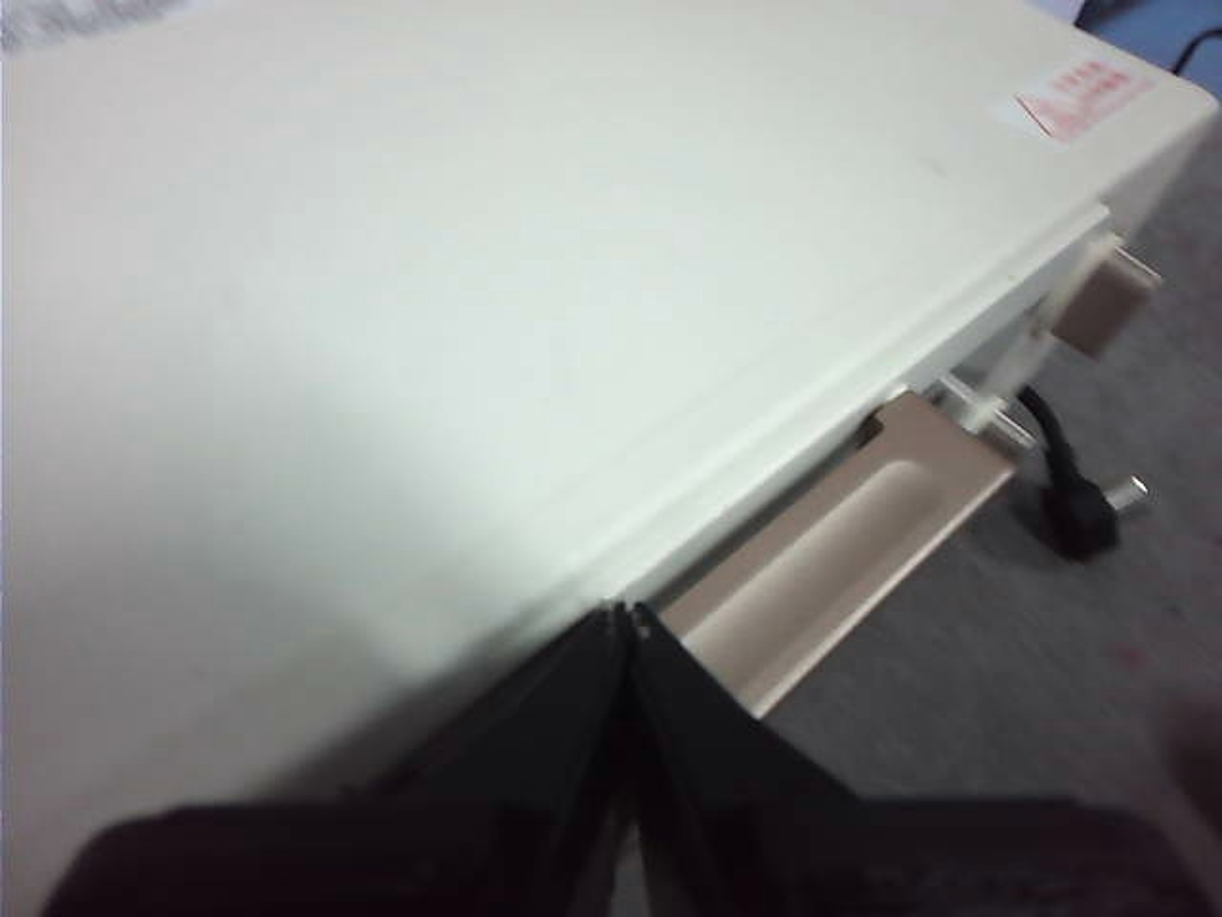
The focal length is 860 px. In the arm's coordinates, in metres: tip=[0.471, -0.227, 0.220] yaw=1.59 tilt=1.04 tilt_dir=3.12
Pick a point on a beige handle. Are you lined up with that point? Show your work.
Beige handle: at (841, 566)
Spot straight below the gripper: (631, 676)
Offset right in the picture ≈ 0.038 m
Offset up in the picture ≈ 0.026 m
Picture right, in the arm's axes = (cos(yaw), sin(yaw)) = (cos(1.59), sin(1.59)) = (-0.019, 1.000)
Picture up, in the arm's axes = (-sin(yaw), cos(yaw)) = (-1.000, -0.019)
Move = offset right × picture right + offset up × picture up = 0.038 × (-0.019, 1.000) + 0.026 × (-1.000, -0.019) = (-0.027, 0.038) m
Goal = tip + move = (0.471, -0.227) + (-0.027, 0.038) = (0.444, -0.189) m
Length of the move = √((-0.027)² + 0.038²) = 0.047 m
Lined up (within 0.02 m)? 0.047 ≥ 0.02, so no
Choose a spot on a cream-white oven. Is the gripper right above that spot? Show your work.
Cream-white oven: at (478, 289)
Spot straight below the gripper: (631, 676)
Offset right in the picture ≈ -0.030 m
Offset up in the picture ≈ 0.078 m
Picture right, in the arm's axes = (cos(yaw), sin(yaw)) = (cos(1.59), sin(1.59)) = (-0.019, 1.000)
Picture up, in the arm's axes = (-sin(yaw), cos(yaw)) = (-1.000, -0.019)
Move = offset right × picture right + offset up × picture up = -0.030 × (-0.019, 1.000) + 0.078 × (-1.000, -0.019) = (-0.077, -0.031) m
Goal = tip + move = (0.471, -0.227) + (-0.077, -0.031) = (0.394, -0.258) m
Length of the move = √((-0.077)² + (-0.031)²) = 0.083 m
Lined up (within 0.02 m)? 0.083 ≥ 0.02, so no
